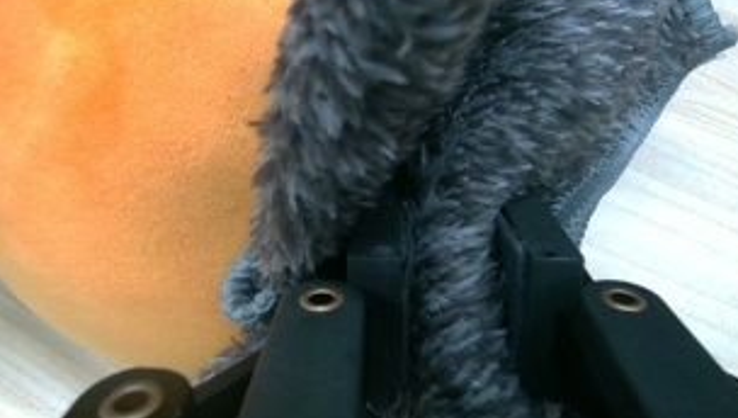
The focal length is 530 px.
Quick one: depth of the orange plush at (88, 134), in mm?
114 mm
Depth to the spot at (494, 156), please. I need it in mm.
88 mm
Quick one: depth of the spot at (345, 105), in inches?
2.9 in
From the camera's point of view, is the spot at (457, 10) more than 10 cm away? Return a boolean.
false
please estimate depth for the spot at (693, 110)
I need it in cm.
21.1 cm
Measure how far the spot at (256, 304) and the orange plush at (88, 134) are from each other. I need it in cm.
5.6 cm
